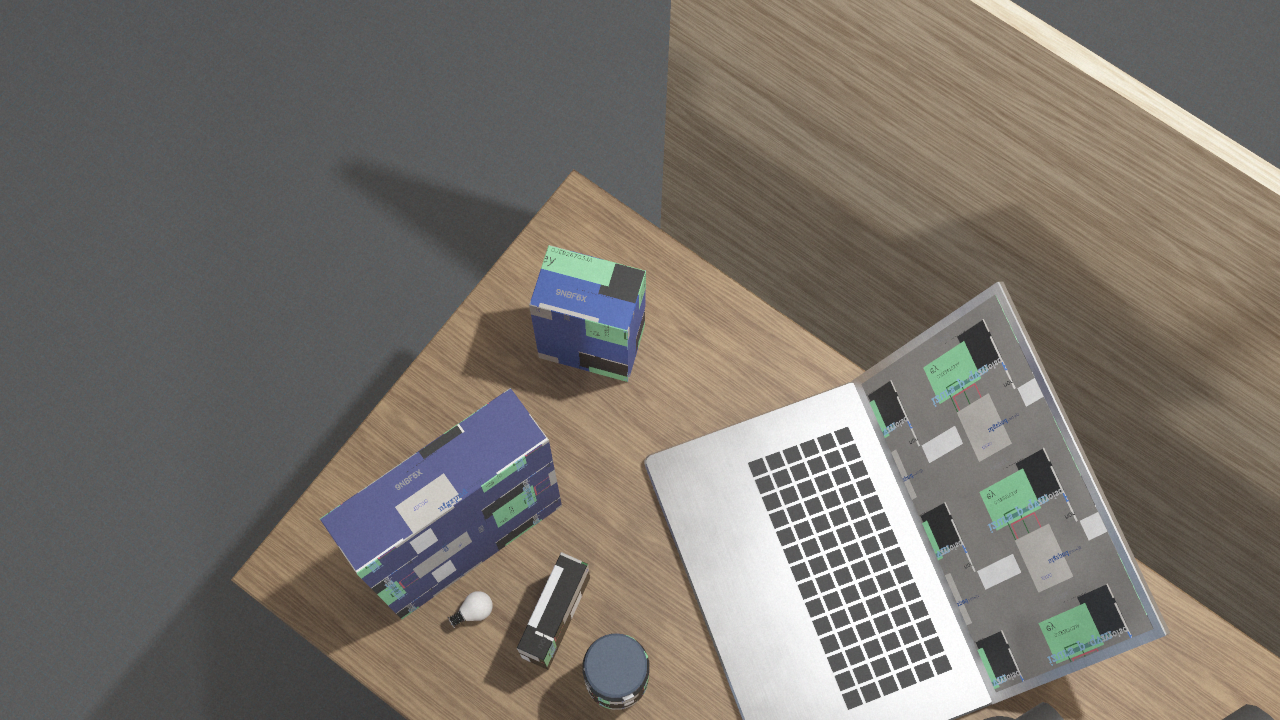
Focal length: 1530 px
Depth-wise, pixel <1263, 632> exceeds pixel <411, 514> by 0.74 m.
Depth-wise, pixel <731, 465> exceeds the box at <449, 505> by 0.27 m.
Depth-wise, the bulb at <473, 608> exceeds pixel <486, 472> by 0.20 m.
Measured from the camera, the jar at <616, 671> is 1.40 m away.
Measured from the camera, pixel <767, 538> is 1.54 m away.
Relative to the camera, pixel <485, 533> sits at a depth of 1.44 m.
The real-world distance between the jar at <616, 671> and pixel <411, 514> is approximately 0.26 m.
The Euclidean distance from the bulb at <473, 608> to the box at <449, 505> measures 0.24 m.
